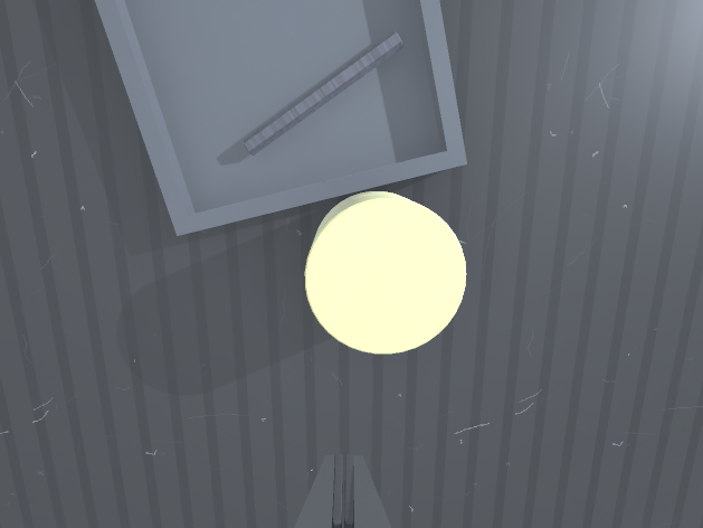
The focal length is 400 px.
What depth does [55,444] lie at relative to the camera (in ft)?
0.595

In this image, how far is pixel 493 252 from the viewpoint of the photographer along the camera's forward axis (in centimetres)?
16.6

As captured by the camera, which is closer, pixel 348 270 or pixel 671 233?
pixel 348 270

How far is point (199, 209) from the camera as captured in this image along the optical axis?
15.6 cm

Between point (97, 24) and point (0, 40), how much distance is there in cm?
3.5

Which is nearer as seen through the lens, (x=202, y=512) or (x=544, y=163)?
(x=544, y=163)

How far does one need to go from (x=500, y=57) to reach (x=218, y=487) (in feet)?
0.722

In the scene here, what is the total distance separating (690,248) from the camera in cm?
16.8

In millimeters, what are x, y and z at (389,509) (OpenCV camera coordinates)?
(18, 119, 195)

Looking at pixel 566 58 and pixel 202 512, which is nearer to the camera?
pixel 566 58

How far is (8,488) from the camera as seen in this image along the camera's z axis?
0.610ft

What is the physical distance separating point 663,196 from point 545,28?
0.082 meters

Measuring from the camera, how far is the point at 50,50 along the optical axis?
144 mm

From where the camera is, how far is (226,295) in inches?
6.59

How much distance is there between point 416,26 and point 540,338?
0.135m

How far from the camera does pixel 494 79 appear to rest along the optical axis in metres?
0.151

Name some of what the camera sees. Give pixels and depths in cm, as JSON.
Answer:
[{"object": "cylinder", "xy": [383, 273], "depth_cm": 12.7}, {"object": "tray", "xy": [260, 69], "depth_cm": 14.5}]

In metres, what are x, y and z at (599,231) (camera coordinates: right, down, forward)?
(0.102, -0.014, 0.166)
